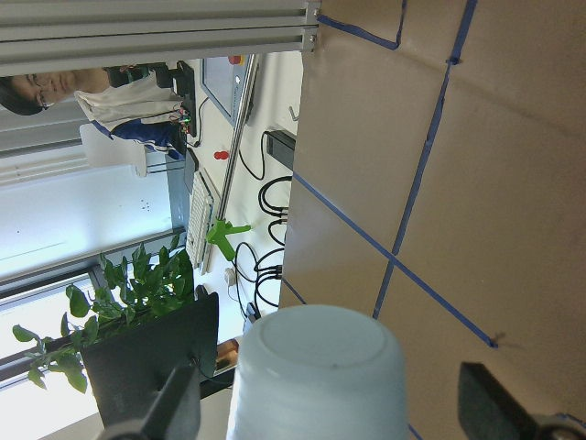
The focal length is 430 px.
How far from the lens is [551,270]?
38.4 cm

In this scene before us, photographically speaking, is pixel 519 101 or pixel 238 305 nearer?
pixel 519 101

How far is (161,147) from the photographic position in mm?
1599

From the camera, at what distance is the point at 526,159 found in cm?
37.6

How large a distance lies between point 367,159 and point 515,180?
0.647 ft

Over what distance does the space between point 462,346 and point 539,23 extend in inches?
13.62

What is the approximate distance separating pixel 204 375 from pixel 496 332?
0.922m

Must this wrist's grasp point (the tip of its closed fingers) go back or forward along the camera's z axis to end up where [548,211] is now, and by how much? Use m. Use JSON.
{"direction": "forward", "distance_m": 0.212}

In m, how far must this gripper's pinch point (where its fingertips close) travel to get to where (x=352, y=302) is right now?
0.516

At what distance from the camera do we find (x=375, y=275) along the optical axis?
59.9cm

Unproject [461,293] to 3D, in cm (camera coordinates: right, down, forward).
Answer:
(18.6, 8.3, 47.8)

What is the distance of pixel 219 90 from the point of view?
96.6 centimetres

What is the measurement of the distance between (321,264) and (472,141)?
35.6 centimetres

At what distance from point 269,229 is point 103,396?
573 mm

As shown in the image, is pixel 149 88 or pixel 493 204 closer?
pixel 493 204

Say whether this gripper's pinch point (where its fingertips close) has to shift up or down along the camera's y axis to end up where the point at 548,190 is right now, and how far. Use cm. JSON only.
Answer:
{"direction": "up", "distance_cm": 8.3}

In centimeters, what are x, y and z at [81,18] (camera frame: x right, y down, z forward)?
(-20.1, -18.9, 39.9)

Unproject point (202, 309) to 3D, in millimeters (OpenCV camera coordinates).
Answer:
(-218, 211, 1008)

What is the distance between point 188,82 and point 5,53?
800mm

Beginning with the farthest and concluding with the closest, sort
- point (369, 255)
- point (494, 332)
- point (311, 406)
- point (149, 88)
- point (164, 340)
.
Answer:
point (149, 88)
point (164, 340)
point (369, 255)
point (494, 332)
point (311, 406)

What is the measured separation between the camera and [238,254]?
3.956 ft

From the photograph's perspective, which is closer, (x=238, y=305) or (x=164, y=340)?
(x=164, y=340)

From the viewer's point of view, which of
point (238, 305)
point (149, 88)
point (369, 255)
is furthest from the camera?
point (149, 88)

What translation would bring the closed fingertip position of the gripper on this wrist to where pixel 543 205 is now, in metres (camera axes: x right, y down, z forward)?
(0.207, -0.070, 0.214)

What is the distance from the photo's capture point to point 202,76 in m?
1.020

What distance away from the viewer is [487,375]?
0.436 ft

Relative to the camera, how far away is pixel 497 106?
38.4 centimetres
